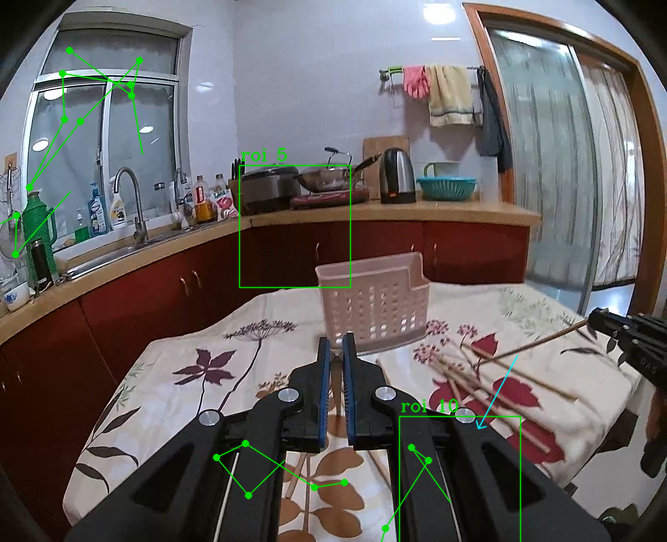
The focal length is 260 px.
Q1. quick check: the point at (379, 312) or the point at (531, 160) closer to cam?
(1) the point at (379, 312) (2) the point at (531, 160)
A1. (1) the point at (379, 312)

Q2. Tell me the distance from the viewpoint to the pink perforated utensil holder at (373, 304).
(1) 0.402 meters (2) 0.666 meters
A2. (1) 0.402 meters

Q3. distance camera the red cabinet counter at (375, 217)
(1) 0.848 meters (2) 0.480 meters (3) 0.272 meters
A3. (1) 0.848 meters

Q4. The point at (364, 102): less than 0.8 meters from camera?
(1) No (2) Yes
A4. (1) No

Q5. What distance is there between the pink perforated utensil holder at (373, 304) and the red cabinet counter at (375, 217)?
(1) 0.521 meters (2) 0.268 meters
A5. (1) 0.521 meters

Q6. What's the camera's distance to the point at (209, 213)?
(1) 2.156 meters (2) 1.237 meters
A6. (2) 1.237 meters

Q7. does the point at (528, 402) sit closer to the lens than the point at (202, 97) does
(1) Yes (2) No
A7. (1) Yes

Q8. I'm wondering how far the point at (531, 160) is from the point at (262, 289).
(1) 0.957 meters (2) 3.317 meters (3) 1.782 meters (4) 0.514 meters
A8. (3) 1.782 meters

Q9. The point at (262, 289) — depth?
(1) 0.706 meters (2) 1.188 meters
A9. (2) 1.188 meters

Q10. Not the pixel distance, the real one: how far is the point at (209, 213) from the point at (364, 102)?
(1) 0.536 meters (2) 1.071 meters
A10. (2) 1.071 meters

